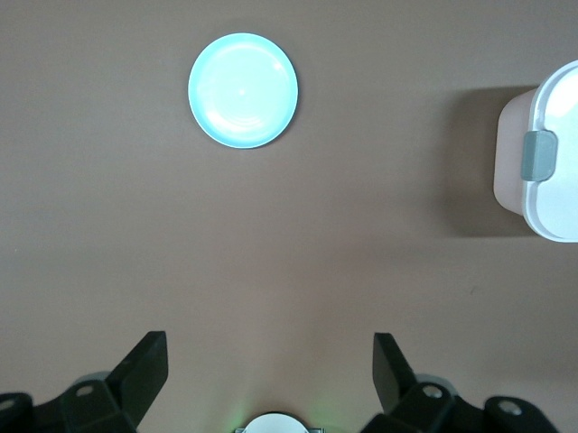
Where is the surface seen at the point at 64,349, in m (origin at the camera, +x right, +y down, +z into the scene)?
(-0.467, 0.266, 0.712)

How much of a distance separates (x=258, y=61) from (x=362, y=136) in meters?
0.217

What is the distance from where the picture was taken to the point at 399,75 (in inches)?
23.06

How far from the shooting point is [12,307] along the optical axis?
0.698 metres

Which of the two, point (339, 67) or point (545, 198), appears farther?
point (339, 67)

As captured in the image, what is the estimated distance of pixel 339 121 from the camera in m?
0.605

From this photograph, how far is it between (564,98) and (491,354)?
478 millimetres

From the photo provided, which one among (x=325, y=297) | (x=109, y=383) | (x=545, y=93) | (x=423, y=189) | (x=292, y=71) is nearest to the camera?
(x=109, y=383)

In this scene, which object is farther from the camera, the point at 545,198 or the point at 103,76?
the point at 103,76

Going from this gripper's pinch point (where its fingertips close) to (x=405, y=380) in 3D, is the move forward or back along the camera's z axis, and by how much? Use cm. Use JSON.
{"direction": "back", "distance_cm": 5.1}

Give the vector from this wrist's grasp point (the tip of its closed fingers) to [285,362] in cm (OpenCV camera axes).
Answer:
(-0.2, 22.0, 53.0)

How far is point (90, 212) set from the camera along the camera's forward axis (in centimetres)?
65.4

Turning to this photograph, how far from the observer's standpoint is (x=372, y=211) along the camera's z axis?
0.631m

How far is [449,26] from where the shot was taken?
22.38 inches

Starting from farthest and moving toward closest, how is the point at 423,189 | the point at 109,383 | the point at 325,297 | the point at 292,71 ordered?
the point at 325,297, the point at 423,189, the point at 292,71, the point at 109,383

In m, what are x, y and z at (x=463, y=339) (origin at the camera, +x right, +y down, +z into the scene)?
(0.331, 0.230, 0.669)

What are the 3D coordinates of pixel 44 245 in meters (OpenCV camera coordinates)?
(-0.478, 0.049, 0.671)

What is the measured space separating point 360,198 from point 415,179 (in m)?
0.102

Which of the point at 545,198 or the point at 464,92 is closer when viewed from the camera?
the point at 545,198

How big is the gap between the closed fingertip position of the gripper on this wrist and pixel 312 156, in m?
0.488

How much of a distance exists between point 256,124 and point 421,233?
1.154ft

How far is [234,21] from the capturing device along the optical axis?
582mm

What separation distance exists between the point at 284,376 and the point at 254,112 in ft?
1.682

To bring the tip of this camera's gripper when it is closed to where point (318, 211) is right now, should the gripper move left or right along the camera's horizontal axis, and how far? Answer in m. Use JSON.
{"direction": "right", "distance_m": 0.058}

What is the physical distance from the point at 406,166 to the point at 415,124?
0.072 metres

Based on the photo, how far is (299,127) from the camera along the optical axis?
610 mm

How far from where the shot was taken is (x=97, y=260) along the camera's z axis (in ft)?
2.204
